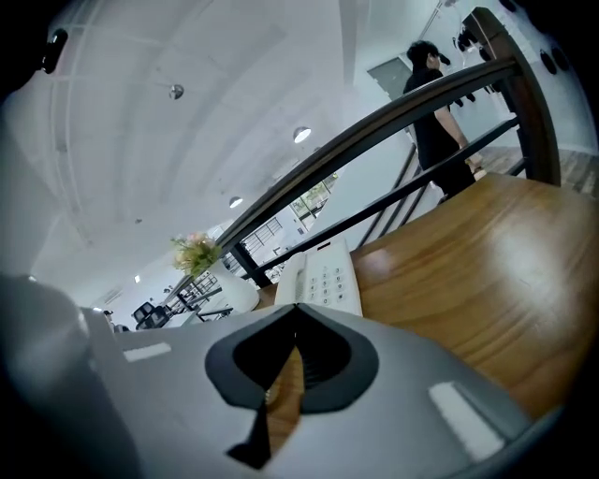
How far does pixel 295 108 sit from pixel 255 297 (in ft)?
16.947

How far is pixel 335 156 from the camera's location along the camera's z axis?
447mm

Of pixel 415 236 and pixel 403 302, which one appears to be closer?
pixel 403 302

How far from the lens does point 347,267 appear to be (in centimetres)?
30.5

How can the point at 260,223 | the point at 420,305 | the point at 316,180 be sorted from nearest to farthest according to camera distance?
the point at 420,305 → the point at 316,180 → the point at 260,223

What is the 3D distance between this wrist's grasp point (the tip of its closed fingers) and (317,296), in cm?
20.7

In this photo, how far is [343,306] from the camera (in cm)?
24.0

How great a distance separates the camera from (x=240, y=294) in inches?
17.60

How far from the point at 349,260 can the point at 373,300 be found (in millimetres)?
107

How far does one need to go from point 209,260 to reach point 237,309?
0.197 metres

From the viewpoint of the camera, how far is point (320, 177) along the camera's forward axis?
0.500 metres

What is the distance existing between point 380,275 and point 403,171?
1997 mm

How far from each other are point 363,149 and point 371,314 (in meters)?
0.498

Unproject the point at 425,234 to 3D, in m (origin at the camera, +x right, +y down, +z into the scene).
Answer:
(0.316, -0.007, 0.283)

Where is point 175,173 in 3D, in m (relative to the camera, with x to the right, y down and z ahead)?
(-3.718, -1.924, 3.264)

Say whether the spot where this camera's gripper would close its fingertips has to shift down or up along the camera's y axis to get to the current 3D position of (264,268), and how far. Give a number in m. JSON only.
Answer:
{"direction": "down", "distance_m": 0.117}

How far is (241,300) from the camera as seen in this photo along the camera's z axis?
1.459 feet

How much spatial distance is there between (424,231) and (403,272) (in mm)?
144

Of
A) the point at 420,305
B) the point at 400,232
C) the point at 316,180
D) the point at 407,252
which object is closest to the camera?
the point at 420,305

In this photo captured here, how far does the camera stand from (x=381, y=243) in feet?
1.269

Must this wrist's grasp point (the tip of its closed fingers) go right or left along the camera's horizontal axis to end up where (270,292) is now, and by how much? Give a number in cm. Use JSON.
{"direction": "left", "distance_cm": 10.7}

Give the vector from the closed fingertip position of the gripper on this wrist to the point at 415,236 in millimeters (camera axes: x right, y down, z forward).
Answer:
(310, -55, 201)

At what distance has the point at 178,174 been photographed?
3378 millimetres

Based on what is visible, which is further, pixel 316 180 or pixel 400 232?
pixel 316 180

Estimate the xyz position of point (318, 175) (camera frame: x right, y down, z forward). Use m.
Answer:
(0.075, -0.228, 0.494)

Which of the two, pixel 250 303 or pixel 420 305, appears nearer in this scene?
pixel 420 305

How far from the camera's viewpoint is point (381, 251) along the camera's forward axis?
0.361 m
